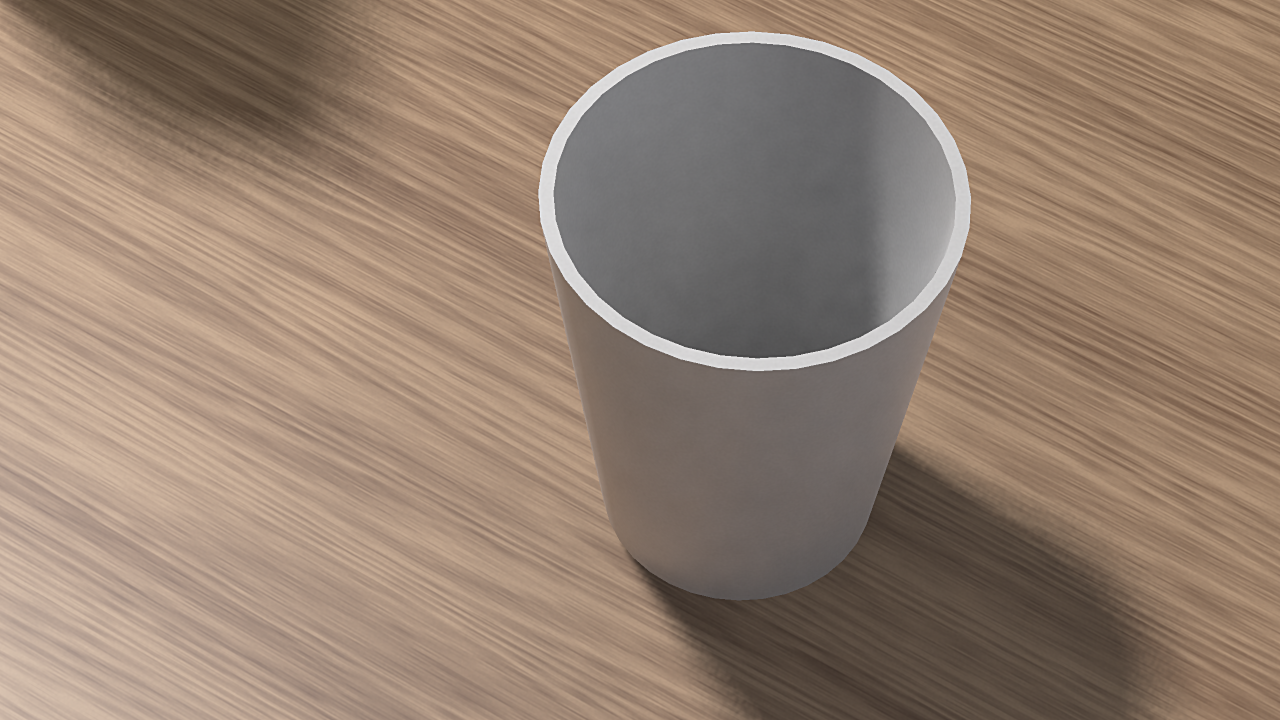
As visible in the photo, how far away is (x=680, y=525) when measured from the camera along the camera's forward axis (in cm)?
73.8

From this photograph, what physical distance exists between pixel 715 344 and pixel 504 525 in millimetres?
62

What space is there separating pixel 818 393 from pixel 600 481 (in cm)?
9.1

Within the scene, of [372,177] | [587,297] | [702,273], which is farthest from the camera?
[372,177]

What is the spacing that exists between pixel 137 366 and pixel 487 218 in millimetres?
90

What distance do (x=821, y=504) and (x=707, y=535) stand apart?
2.5 cm

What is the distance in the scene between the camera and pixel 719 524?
0.733 m

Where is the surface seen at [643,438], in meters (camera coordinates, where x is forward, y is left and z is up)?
(0.712, -0.001, -0.016)

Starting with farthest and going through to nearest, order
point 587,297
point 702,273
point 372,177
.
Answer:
1. point 372,177
2. point 702,273
3. point 587,297

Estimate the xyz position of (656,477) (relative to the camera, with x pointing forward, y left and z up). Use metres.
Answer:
(0.724, -0.003, -0.024)

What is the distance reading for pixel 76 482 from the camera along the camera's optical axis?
0.781 meters

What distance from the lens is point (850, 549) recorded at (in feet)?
2.529

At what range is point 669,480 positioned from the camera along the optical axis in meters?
0.722

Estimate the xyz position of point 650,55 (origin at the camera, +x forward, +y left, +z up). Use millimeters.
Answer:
(719, -2, 62)

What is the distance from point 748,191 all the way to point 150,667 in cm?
16.3

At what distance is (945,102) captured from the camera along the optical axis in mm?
847

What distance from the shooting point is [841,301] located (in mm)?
764

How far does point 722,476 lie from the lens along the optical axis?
713mm

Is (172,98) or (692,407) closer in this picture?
(692,407)

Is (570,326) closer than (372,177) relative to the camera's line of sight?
Yes

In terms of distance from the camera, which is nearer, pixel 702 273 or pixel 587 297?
pixel 587 297

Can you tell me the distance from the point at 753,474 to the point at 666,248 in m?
0.069

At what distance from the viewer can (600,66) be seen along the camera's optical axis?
853mm
